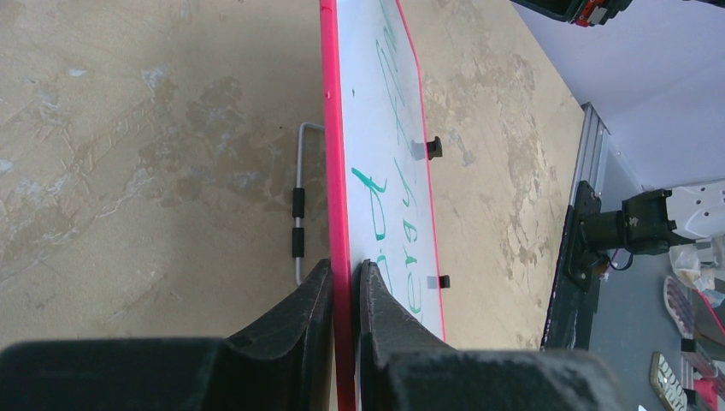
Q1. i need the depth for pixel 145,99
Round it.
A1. It's roughly 27 cm from the lens.

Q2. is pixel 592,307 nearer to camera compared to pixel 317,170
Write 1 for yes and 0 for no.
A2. 0

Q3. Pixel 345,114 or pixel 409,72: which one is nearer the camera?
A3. That would be pixel 345,114.

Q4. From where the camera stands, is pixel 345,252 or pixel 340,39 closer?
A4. Pixel 345,252 is closer to the camera.

